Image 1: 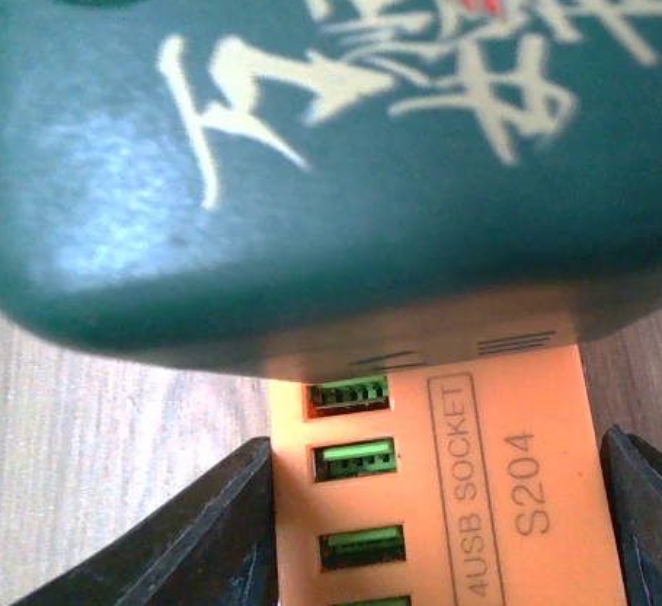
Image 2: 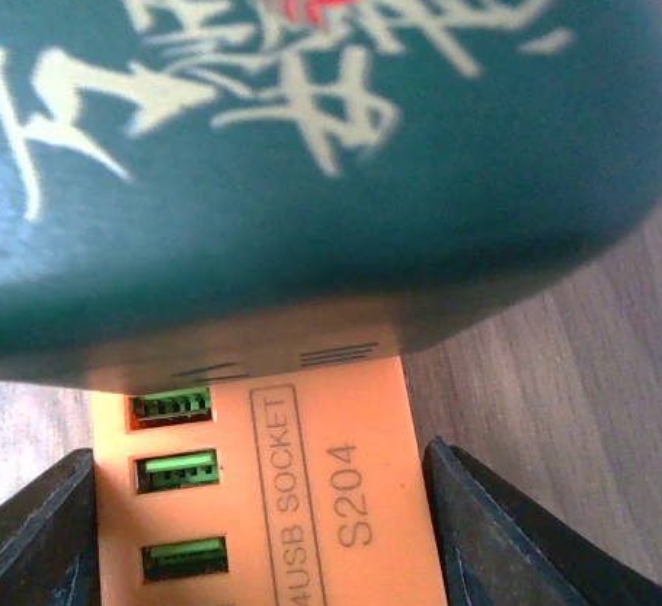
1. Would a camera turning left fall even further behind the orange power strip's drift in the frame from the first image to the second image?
no
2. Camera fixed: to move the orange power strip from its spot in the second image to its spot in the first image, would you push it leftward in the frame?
no
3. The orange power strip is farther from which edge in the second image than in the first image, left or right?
right
